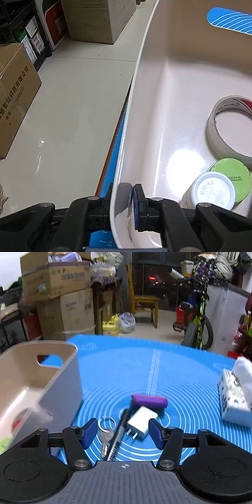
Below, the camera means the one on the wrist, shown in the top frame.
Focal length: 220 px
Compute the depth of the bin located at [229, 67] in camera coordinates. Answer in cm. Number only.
29.6
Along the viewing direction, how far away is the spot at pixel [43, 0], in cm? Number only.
82.8
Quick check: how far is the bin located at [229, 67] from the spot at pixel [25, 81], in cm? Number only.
76.2
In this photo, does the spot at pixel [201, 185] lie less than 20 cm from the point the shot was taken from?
Yes
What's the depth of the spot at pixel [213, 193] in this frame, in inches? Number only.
6.0
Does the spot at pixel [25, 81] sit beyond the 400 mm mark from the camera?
Yes
